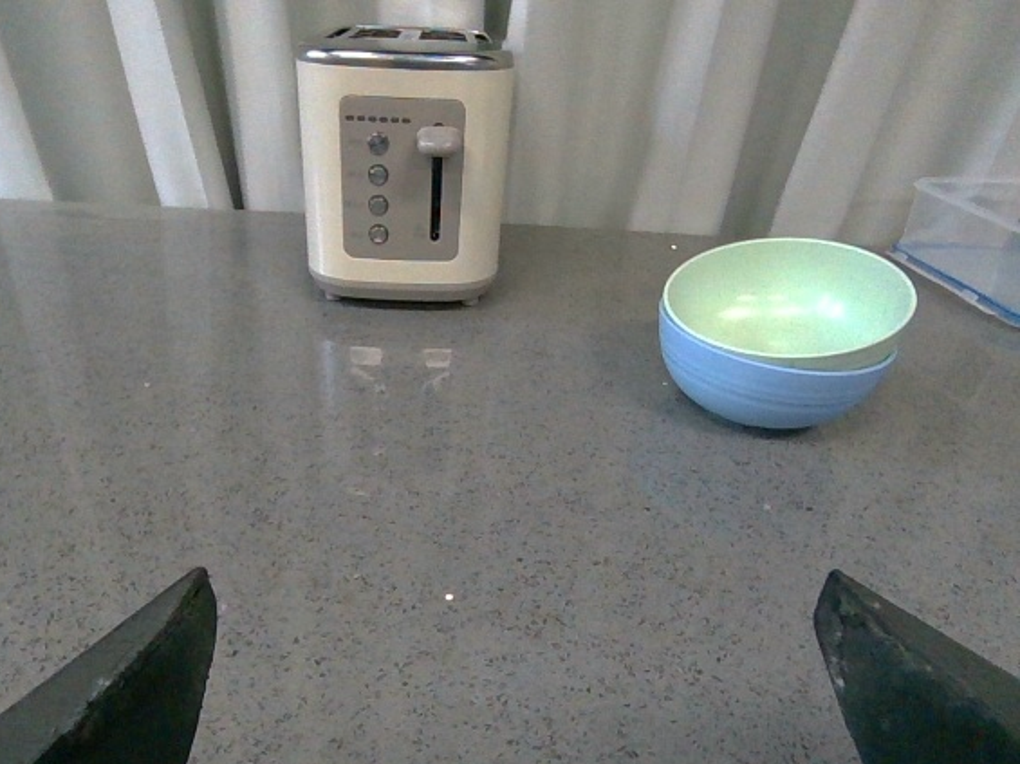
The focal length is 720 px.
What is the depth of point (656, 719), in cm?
25.4
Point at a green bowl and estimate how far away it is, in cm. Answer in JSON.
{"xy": [789, 302], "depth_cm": 46.2}
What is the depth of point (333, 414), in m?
0.43
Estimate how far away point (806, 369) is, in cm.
36.8
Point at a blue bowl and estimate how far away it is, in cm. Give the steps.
Pixel: (741, 389)
Endpoints: (664, 356), (863, 398)
Span in pixels = sqrt((863 - 664)**2 + (398 - 356)**2) = 203 px
Real span ~ 10.8 cm
Distance = focal length * real span / span in pixels = 720 * 10.8 / 203 = 38.3 cm
